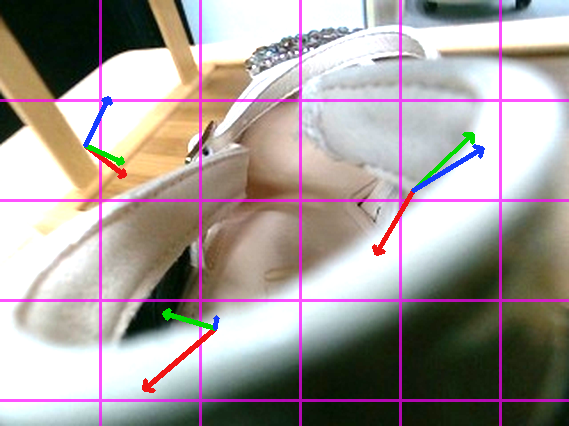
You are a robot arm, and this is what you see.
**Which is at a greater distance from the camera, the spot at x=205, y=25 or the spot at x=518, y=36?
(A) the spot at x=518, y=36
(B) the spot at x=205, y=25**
B

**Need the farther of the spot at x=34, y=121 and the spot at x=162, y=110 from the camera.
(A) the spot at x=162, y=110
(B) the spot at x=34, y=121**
A

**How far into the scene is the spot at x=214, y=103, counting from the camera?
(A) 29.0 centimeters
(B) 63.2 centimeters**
A

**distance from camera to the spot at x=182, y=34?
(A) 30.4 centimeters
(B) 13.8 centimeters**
A

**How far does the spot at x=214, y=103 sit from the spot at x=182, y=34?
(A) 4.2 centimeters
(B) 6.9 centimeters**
B

